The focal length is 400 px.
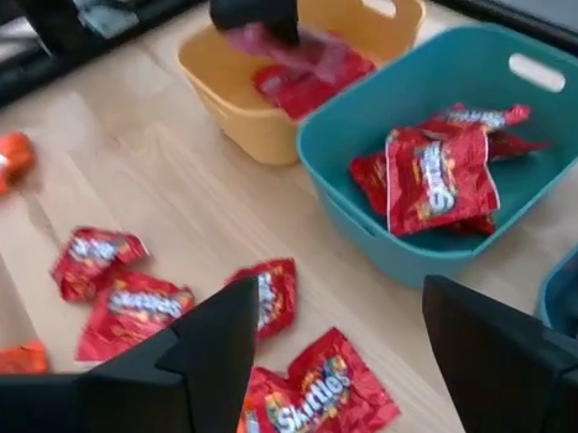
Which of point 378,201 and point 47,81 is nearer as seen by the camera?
point 378,201

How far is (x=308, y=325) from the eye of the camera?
282 millimetres

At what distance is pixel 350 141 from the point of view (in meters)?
0.321

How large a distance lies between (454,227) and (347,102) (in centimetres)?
12.2

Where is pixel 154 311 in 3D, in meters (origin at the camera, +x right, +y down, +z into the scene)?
(-0.096, 0.068, 0.290)

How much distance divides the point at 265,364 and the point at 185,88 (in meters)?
0.322

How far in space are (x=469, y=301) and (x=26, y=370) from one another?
1.006 feet

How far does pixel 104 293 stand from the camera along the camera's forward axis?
0.307m

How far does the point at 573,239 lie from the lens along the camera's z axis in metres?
0.288

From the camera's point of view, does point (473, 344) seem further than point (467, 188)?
No

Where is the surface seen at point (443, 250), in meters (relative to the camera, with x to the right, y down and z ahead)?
(0.114, 0.025, 0.291)

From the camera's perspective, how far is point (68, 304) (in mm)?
320

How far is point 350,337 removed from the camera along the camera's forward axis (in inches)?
10.77

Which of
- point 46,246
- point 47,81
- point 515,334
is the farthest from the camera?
point 47,81

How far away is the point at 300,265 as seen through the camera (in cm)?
31.1

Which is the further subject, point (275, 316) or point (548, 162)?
point (548, 162)

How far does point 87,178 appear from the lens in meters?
0.396

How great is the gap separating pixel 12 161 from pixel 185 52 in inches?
7.93

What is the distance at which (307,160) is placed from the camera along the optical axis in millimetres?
275

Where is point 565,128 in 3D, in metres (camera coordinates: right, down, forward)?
(0.210, -0.067, 0.295)

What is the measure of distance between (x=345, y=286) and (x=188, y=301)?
117 millimetres

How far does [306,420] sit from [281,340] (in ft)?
0.197

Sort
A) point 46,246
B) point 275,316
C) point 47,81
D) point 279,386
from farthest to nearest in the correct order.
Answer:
point 47,81 → point 46,246 → point 275,316 → point 279,386
